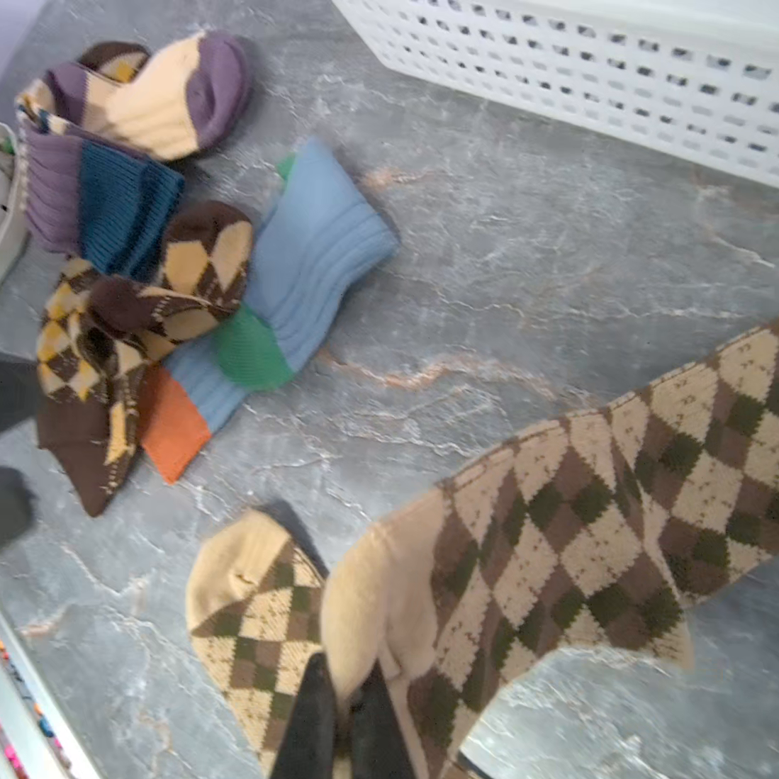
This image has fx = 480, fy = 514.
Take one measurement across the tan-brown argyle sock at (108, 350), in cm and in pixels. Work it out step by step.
Real size: about 18.1 cm
Edge pixels: (45, 448), (207, 201)
Apparent size = sqrt((207 - 45)^2 + (448 - 201)^2) = 295 px
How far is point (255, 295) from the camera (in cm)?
27.0
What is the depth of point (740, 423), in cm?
18.0
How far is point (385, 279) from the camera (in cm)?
25.5
